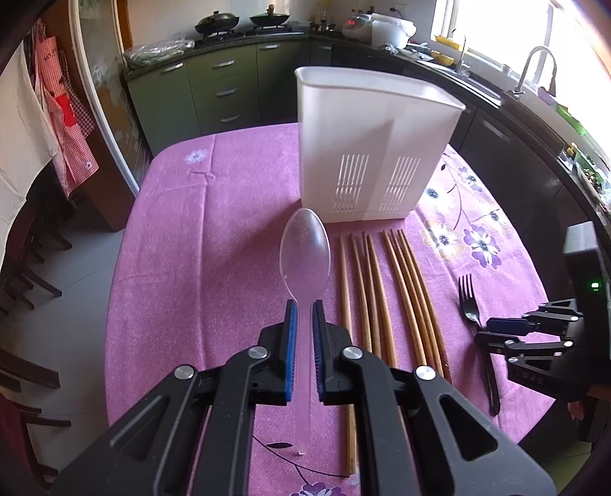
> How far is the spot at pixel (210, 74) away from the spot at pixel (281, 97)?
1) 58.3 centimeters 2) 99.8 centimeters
1)
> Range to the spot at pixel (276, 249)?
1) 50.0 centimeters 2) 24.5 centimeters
2)
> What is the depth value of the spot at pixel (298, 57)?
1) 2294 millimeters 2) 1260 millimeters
2)
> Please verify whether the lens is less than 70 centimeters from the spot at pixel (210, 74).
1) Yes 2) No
2)
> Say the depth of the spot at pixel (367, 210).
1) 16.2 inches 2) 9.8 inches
2)
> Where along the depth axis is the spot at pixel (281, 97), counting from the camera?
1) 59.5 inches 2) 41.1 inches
1)
